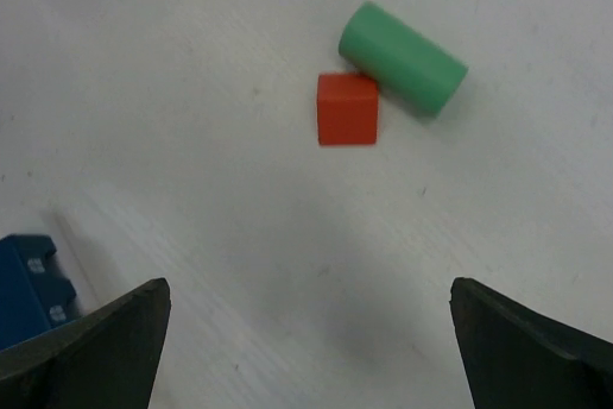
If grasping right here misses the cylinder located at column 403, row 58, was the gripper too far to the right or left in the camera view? left
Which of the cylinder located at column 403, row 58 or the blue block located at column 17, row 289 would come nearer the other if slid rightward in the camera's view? the blue block
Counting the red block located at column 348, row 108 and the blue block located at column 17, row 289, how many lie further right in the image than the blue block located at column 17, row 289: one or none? one
